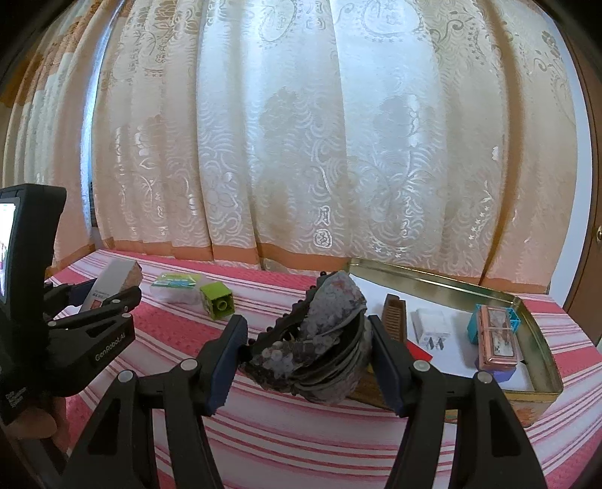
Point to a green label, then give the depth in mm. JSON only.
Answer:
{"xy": [177, 283], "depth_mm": 291}

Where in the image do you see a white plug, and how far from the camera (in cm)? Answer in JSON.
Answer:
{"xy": [429, 324], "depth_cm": 23.3}

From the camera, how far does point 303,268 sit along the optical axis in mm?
391

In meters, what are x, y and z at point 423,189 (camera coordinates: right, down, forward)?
(0.176, -0.103, 0.296)

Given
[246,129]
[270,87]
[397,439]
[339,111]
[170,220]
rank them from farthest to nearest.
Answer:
[170,220]
[246,129]
[270,87]
[339,111]
[397,439]

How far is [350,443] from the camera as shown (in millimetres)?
133

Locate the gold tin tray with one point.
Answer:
(542, 339)

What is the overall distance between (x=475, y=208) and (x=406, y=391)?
0.367m

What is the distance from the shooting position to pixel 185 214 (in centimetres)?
37.4

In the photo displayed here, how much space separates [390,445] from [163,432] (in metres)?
0.180

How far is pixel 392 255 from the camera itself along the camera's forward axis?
36.1 centimetres

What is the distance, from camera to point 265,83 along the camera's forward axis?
30.1 centimetres

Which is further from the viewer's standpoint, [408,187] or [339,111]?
[408,187]

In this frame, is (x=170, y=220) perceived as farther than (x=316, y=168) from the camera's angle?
Yes

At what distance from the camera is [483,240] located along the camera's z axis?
31.0 cm

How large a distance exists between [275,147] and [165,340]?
1.038ft

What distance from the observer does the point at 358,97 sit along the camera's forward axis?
0.273 metres

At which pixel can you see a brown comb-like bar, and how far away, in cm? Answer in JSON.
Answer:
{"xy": [395, 316], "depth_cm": 20.9}

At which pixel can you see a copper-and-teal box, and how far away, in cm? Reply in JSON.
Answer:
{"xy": [495, 335], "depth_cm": 16.4}

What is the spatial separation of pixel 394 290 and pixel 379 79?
1.053ft

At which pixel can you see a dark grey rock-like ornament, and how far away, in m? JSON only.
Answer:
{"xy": [320, 339], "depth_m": 0.089}

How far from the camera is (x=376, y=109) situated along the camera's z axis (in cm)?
27.4

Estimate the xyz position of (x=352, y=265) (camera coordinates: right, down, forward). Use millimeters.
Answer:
(73, 10, 340)
